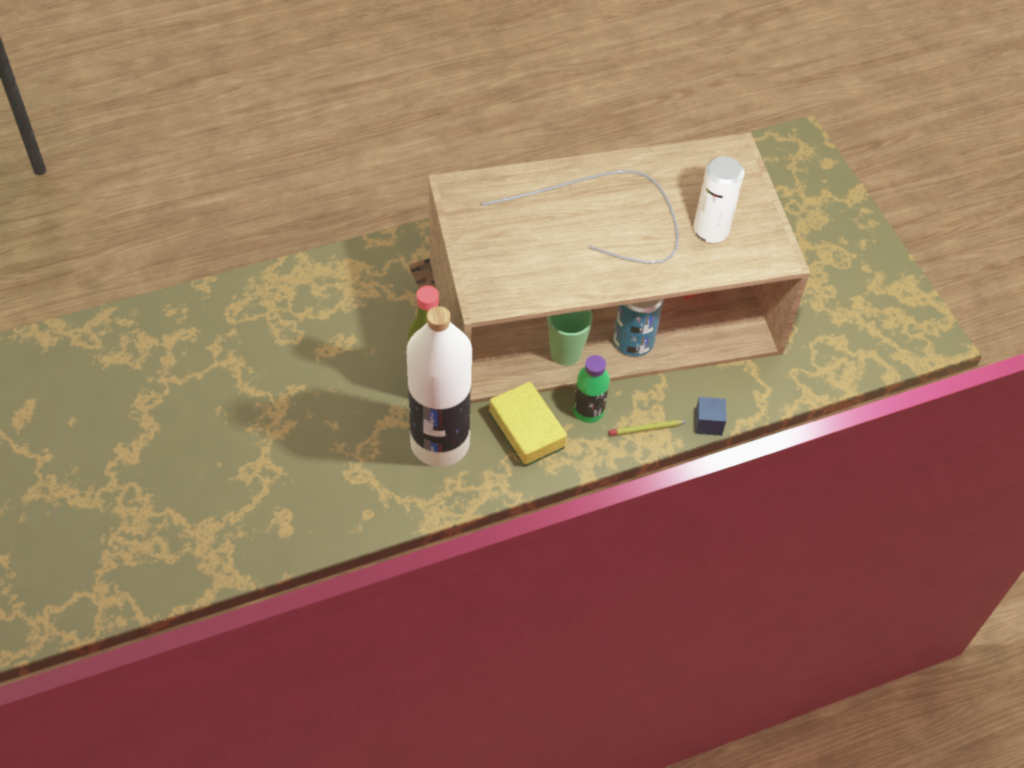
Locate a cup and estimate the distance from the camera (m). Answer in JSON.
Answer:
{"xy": [568, 335], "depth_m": 2.083}

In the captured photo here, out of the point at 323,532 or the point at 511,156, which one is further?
the point at 511,156

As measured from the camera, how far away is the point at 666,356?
7.159 feet

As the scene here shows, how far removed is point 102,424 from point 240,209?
1137 mm

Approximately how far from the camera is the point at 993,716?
251.8 cm

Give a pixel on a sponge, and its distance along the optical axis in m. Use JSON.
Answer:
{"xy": [527, 424], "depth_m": 2.068}

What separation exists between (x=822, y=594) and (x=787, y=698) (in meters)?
0.43

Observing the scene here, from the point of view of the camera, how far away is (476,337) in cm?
218.9

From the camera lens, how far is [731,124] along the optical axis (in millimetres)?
3336

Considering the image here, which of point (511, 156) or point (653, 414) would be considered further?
point (511, 156)

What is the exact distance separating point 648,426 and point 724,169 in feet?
1.32

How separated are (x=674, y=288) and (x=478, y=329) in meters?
0.35

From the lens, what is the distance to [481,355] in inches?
85.44

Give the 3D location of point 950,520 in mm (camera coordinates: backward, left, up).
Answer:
(-1972, -618, -192)

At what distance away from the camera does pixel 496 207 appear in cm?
208.5

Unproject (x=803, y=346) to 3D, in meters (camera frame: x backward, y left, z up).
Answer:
(-2.216, -0.461, 0.059)

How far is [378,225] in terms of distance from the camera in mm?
3118

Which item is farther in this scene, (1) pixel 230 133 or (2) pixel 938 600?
(1) pixel 230 133

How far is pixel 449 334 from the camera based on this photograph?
6.079ft
